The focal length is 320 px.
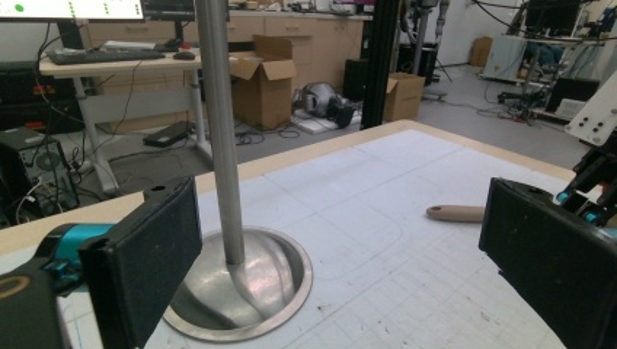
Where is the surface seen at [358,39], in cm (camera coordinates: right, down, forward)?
(54.0, -146.3, 342.2)

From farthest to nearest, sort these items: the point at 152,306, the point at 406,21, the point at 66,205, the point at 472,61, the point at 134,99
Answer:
the point at 472,61 > the point at 406,21 > the point at 134,99 > the point at 66,205 > the point at 152,306

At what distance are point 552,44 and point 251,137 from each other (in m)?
3.56

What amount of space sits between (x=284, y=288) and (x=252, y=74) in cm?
219.4

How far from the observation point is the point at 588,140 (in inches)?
13.51

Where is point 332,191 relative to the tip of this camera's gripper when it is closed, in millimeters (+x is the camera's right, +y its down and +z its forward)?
(25, 17, 350)

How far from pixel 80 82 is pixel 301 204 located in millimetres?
1670

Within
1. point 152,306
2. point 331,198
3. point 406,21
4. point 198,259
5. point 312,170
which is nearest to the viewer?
point 152,306

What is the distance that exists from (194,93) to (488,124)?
2658 millimetres

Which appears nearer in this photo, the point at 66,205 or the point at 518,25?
the point at 66,205

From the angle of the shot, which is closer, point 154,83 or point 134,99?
point 134,99

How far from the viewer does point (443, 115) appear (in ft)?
10.59

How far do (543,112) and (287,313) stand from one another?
12.667 ft

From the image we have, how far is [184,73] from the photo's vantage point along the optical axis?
2.17 meters

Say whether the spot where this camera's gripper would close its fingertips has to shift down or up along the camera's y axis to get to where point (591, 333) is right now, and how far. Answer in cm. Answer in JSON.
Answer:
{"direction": "down", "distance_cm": 2.2}

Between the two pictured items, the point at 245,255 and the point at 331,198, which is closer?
the point at 245,255

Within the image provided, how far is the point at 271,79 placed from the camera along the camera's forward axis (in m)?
2.31

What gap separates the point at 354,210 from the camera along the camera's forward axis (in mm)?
422

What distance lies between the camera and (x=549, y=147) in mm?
2555

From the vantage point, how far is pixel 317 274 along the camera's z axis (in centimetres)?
31.9

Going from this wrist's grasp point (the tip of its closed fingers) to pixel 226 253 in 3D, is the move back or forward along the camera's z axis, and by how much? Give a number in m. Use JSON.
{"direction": "forward", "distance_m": 0.192}

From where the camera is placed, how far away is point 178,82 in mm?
2194

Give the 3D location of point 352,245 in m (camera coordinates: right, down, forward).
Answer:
(0.050, 0.080, 0.360)

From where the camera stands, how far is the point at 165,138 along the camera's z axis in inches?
83.71

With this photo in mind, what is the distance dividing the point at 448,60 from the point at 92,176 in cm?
470.7

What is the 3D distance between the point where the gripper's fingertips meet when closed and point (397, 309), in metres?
0.22

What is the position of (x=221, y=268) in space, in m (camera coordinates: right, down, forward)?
(-0.086, 0.093, 0.313)
